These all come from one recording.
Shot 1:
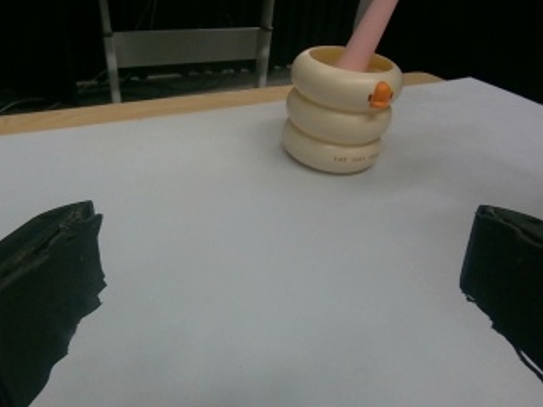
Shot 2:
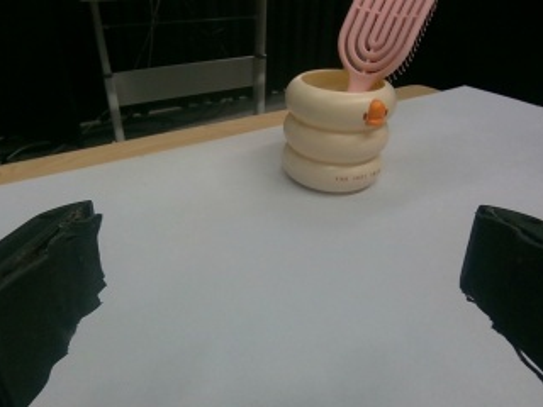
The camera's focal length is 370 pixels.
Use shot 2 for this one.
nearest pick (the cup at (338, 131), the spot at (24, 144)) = cup at (338, 131)
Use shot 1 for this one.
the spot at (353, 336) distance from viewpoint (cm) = 22.4
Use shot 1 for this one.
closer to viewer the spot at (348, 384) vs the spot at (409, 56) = spot at (348, 384)
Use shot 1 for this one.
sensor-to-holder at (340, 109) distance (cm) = 32.7
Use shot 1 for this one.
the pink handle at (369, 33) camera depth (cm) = 33.7
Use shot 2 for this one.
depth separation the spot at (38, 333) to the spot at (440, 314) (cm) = 18.6
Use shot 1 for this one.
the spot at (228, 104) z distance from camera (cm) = 51.7
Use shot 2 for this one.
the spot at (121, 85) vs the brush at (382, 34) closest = brush at (382, 34)
